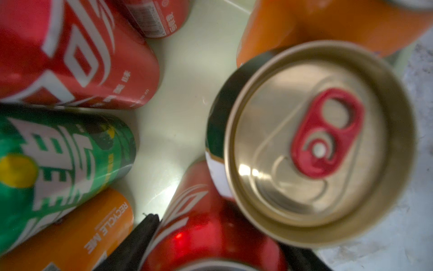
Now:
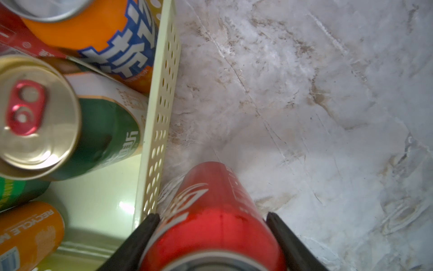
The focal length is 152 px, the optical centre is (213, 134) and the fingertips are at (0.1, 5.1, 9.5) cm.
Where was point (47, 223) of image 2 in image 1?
[125, 220]
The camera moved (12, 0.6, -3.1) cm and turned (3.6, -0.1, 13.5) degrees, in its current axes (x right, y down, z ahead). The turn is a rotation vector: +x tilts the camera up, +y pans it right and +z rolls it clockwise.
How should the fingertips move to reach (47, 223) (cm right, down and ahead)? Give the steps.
Match in image 1: (125, 220)
Lens distortion: small
Corrected for the turn = (125, 220) rotated by (-3.6, 0.1, -13.5) degrees = (146, 252)
Disparity in x = 146 - 47 = 99 px
Pixels from centre = 146 - 213 = -67 px
Depth = (focal length * move right - pixels from centre * move ahead) / disparity = (152 * 12 - (-67) * (-3.1)) / 99 = (1824 - 207.7) / 99 = 1616.3 / 99 = 16.3 cm
Right of the camera ≈ -17.8 cm
Down from the camera ≈ 8.9 cm
From the fingertips = (right, down, depth) - fingertips = (-17.8, 8.9, 16.3) - (0.1, 5.1, 9.5) = (-17.9, 3.8, 6.8) cm
Between the fingers? no
